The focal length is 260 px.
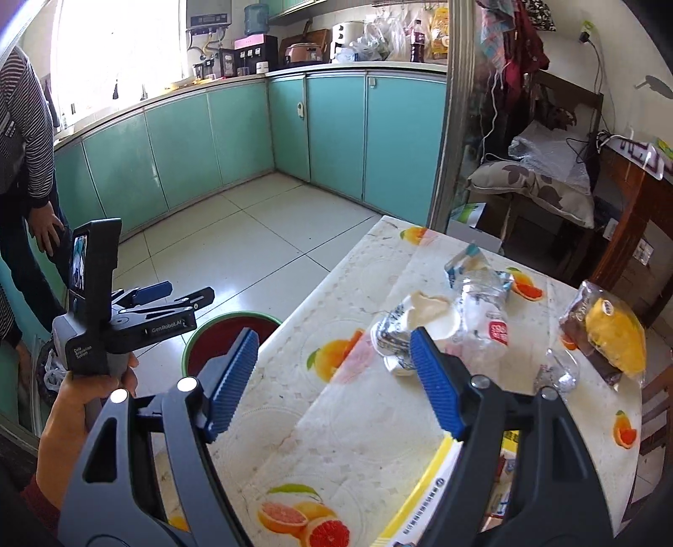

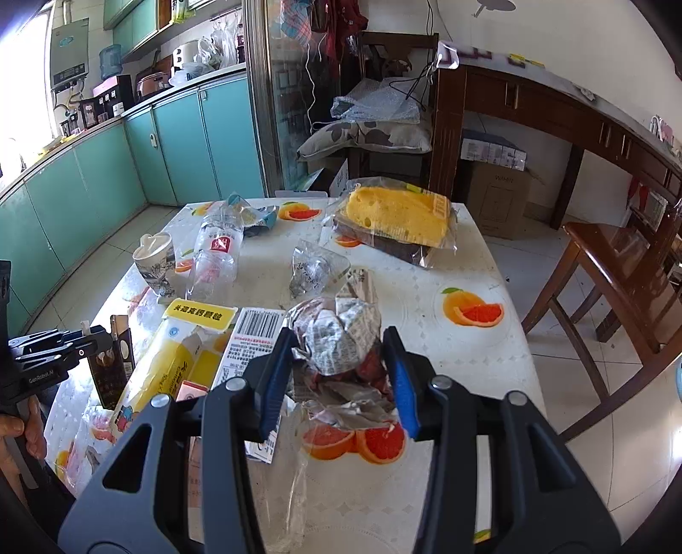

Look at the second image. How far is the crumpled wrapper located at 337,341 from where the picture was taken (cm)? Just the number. 9.5
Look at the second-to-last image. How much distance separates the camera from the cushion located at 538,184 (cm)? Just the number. 61.4
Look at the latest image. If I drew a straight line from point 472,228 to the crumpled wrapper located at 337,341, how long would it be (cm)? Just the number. 34.5
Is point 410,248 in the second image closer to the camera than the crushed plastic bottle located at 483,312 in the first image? No
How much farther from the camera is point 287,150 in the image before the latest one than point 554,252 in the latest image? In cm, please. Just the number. 57.9
